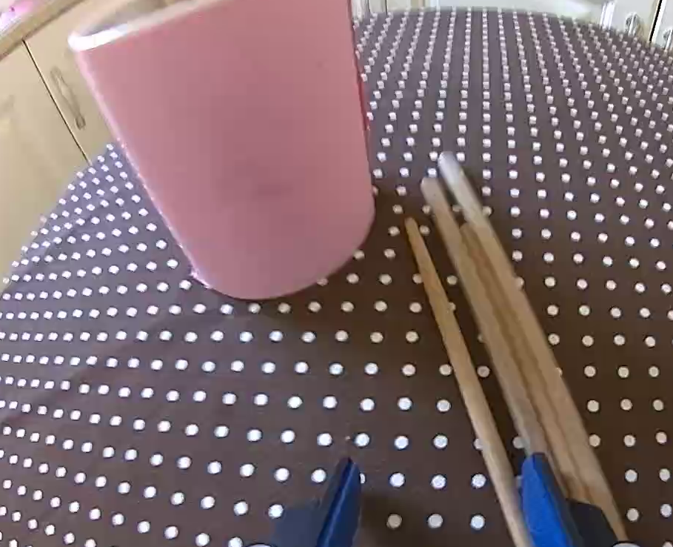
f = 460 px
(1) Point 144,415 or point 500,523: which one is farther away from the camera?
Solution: point 144,415
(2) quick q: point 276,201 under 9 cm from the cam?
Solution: no
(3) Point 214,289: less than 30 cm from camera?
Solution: yes
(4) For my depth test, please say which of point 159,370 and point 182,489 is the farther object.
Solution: point 159,370
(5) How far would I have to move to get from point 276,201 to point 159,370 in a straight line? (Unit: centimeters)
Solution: 7.7 cm
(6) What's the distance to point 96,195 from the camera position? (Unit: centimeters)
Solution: 24.6 cm
